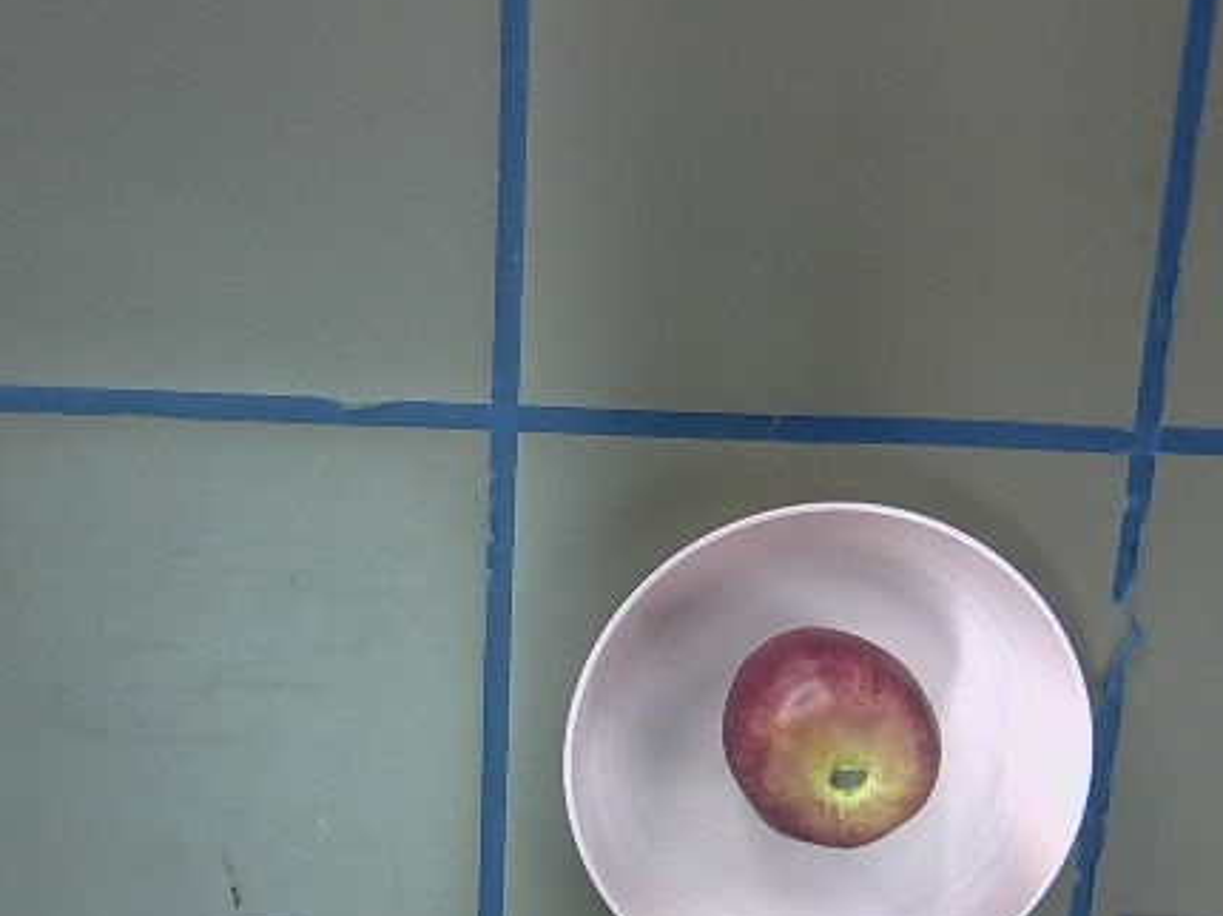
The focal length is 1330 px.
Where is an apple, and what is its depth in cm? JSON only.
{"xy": [831, 741], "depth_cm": 43.7}
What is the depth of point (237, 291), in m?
0.474
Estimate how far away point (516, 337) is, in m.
0.480
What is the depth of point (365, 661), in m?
0.505
